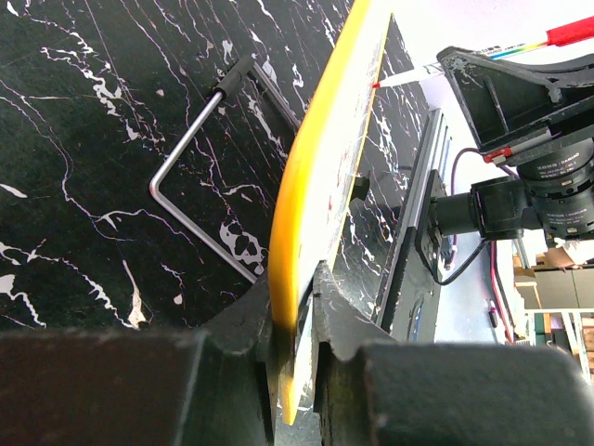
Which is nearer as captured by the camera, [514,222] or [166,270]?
[166,270]

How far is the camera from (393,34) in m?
0.600

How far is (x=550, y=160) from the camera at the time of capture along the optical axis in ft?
0.963

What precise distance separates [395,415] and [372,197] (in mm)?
408

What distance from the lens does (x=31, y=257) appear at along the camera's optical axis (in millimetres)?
155

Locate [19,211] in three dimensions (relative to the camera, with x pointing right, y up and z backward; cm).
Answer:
(-12.0, 0.6, -15.4)

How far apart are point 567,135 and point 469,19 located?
486 millimetres

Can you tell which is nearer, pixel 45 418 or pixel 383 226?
pixel 45 418

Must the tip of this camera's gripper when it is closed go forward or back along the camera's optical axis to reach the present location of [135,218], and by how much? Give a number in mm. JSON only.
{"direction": "forward", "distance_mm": 47}

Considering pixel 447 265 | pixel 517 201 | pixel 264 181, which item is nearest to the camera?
pixel 264 181

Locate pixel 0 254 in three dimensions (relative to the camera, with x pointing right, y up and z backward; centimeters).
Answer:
(-12.2, -1.1, -14.7)

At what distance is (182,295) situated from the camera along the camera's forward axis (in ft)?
0.692

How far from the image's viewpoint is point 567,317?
3394 mm

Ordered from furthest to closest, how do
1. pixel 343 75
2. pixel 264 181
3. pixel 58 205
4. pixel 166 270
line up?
pixel 264 181 → pixel 166 270 → pixel 58 205 → pixel 343 75

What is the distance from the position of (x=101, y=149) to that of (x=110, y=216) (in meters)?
0.036

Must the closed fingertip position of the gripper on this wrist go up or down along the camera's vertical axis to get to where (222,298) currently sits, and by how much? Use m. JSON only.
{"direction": "down", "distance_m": 0.027}

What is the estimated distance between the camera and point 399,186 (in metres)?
0.514

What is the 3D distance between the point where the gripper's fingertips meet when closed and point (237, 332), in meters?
0.067

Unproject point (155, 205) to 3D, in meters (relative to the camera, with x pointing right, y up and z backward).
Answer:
(-0.082, 0.012, -0.206)

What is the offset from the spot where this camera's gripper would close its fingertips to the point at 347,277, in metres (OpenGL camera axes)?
(0.051, -0.031, -0.211)

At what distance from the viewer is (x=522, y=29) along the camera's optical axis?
0.624 m

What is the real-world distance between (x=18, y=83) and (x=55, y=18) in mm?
43

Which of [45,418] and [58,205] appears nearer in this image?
[45,418]

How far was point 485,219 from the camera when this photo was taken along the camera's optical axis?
516 millimetres

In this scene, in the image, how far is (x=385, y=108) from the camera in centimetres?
51.8

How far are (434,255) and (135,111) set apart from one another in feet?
1.562

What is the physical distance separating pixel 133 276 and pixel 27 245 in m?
0.049
